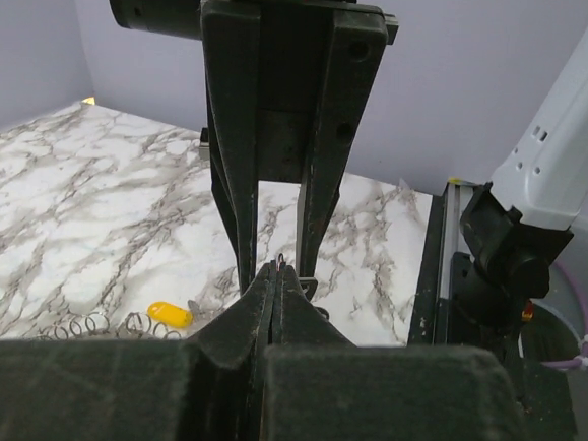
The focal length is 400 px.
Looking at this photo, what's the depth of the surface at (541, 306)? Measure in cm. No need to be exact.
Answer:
about 47cm
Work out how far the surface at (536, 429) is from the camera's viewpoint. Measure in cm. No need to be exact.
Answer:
about 34cm
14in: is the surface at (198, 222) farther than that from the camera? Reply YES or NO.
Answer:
YES
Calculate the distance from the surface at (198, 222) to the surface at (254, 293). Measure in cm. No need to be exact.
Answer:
about 43cm
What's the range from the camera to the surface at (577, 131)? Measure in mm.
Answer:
about 290mm
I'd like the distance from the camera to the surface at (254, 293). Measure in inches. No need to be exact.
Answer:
about 4in
